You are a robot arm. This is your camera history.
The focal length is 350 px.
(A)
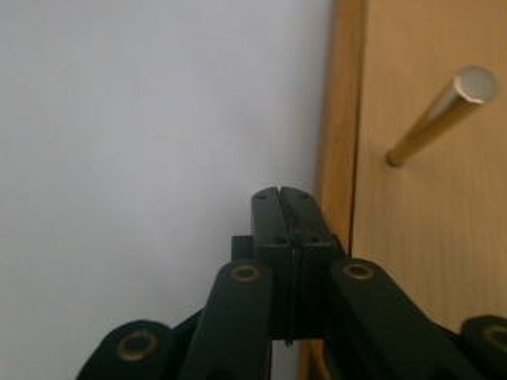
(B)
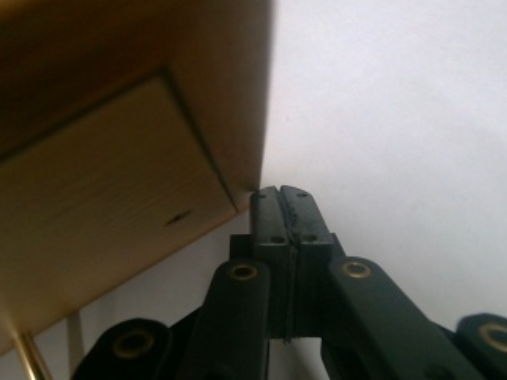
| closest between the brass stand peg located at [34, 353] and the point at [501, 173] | the brass stand peg located at [34, 353] |
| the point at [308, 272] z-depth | 7.6 cm |
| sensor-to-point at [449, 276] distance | 10.7 cm |
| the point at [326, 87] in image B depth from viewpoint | 15.5 cm |
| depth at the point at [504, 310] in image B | 10.0 cm |
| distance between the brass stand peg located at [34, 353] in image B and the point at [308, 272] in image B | 8.4 cm |
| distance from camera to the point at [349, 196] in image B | 12.7 cm |
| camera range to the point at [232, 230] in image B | 11.0 cm |
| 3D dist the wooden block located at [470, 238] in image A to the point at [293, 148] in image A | 6.4 cm |
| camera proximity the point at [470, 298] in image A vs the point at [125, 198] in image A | the point at [470, 298] in image A |
